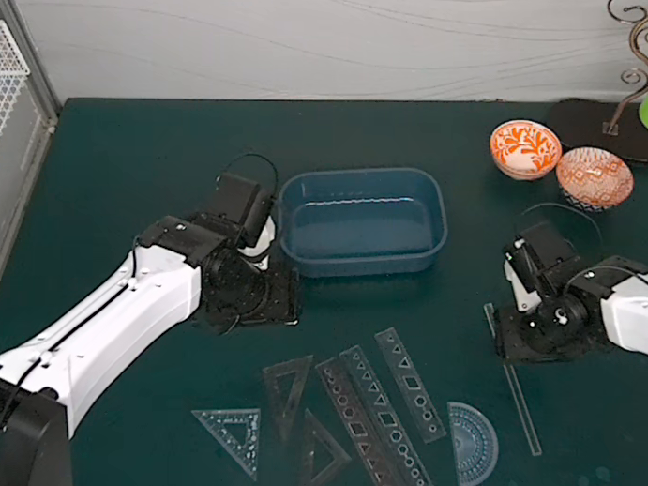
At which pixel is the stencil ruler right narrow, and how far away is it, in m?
(422, 411), 0.885 m
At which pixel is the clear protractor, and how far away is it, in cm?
(475, 444), 86.0 cm
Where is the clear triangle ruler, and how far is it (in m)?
(237, 432), 0.869 m
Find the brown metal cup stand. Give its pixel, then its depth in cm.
(614, 127), 116.9 cm
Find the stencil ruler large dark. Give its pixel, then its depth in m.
(379, 430), 0.871 m
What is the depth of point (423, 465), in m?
0.841
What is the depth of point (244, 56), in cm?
118.5
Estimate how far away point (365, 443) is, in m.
0.862
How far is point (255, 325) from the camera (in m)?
0.775
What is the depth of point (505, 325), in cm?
82.3
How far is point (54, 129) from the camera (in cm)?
122.0
